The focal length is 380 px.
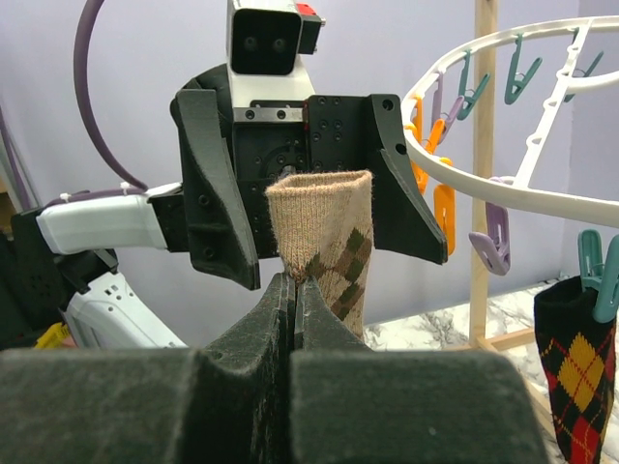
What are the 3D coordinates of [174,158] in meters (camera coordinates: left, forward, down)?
(0.243, 0.665, -0.135)

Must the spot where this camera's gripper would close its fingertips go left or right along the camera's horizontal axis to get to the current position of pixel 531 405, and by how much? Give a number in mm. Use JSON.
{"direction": "right", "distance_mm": 24}

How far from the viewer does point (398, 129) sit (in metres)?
0.24

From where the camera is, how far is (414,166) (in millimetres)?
343

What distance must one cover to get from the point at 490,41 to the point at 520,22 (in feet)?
1.15

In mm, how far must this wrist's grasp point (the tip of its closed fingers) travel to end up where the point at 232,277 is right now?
42

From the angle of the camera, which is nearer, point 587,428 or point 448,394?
point 448,394

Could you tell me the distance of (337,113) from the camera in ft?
0.80

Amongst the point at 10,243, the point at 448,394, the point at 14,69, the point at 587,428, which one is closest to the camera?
the point at 448,394

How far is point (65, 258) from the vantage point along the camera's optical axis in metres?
0.44

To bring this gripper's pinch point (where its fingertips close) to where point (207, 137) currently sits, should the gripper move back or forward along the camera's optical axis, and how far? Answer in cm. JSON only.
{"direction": "forward", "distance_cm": 5.1}

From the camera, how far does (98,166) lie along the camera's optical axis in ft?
2.10

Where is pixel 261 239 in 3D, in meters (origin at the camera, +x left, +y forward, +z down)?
(0.032, 0.238, 0.003)

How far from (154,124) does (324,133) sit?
1.635ft

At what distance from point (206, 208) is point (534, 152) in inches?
9.02

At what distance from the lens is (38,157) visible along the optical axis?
617mm

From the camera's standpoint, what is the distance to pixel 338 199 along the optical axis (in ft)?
0.46

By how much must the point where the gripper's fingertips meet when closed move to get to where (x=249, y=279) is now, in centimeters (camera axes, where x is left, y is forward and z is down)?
(2.0, 0.9, -0.1)

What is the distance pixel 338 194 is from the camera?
0.454 feet

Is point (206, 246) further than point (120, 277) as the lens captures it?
No

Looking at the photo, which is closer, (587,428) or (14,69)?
(587,428)

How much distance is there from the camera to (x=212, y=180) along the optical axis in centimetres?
18.7

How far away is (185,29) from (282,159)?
48.1 centimetres

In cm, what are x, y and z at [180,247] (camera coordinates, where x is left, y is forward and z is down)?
(12.6, 36.1, 1.3)

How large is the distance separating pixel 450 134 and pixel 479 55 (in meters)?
0.26

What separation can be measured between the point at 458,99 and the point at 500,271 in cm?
24.0

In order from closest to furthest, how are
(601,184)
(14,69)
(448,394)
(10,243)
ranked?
(448,394) < (10,243) < (14,69) < (601,184)
